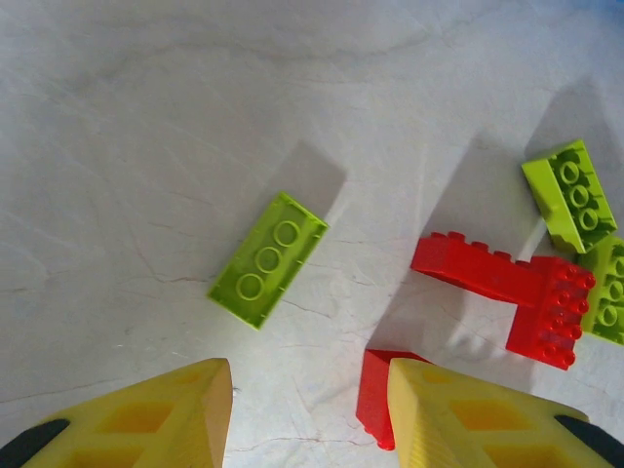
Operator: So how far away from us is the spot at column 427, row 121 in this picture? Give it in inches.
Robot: Around 9.0 inches.
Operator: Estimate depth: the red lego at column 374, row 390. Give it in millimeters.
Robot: It's 196 millimeters away.
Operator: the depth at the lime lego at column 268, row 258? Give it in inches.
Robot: That's 7.5 inches.
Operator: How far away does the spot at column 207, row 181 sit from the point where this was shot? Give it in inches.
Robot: 7.6 inches, roughly.
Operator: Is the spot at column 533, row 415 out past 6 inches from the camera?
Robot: No
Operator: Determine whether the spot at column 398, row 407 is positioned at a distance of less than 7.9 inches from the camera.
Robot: Yes
